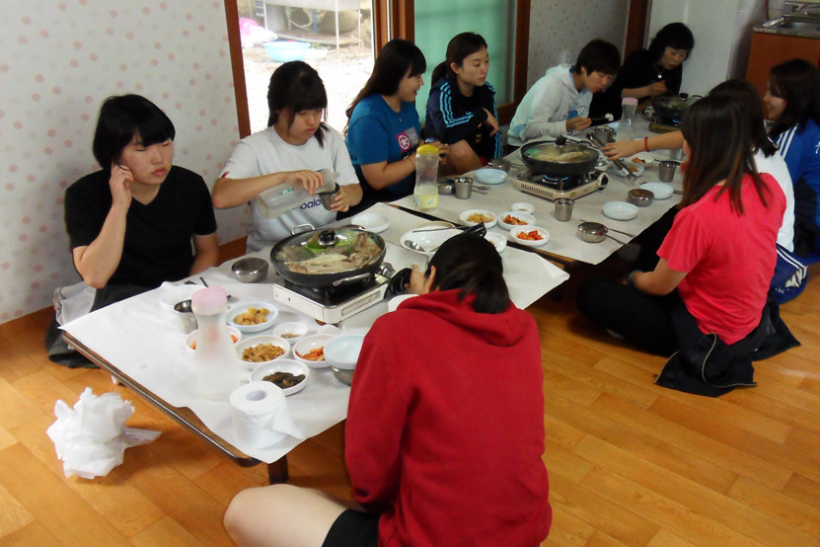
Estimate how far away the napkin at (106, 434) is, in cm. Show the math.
Edge pixels: (56, 456), (131, 402)
True span ≈ 23.4 cm
Apparent span = √((131 − 56)² + (456 − 402)²) = 92 px
Focal length ≈ 700 px
Distance from the camera = focal length × true span / apparent span = 700 × 23.4 / 92 = 178.0 cm
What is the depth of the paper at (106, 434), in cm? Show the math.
Edge pixels: (56, 458), (131, 402)
True span ≈ 23.5 cm
Apparent span = √((131 − 56)² + (458 − 402)²) = 94 px
Distance from the camera = focal length × true span / apparent span = 700 × 23.5 / 94 = 175.0 cm
